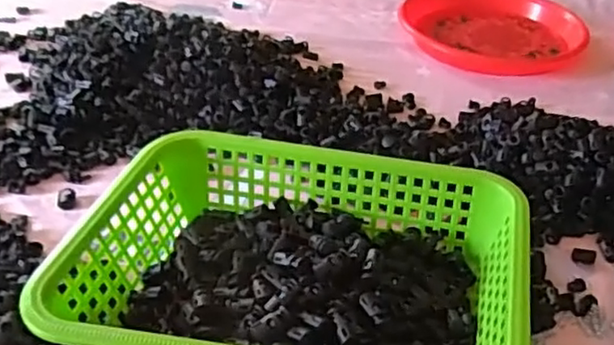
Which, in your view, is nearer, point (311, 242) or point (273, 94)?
point (311, 242)

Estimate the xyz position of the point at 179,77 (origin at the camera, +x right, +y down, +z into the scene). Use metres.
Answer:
(-0.130, -0.098, 0.703)

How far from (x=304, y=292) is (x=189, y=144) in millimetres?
165

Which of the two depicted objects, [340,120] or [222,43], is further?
[222,43]

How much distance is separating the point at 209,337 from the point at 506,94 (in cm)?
48.2

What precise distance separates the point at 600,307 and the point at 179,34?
518 mm

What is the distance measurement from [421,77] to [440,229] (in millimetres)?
318

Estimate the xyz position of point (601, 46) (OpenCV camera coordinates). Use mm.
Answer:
(417, -179, 871)

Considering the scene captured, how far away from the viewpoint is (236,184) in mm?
544

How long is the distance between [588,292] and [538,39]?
1.607 ft

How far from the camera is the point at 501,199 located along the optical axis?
0.47 meters

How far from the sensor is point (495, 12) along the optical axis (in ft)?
3.05

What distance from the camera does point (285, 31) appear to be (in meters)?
0.88

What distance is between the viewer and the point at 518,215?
0.45 meters

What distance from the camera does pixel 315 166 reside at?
20.59 inches

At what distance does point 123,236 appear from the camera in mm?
476

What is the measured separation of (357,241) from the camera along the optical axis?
18.56 inches

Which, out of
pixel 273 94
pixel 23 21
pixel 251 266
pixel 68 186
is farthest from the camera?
pixel 23 21

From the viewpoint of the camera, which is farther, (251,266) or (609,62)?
(609,62)

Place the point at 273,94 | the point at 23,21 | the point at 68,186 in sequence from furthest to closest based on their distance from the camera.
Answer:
the point at 23,21, the point at 273,94, the point at 68,186

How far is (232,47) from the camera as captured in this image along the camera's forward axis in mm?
713

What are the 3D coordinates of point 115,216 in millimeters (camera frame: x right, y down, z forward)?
(-132, 32, 471)

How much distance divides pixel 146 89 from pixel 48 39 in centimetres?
21.4
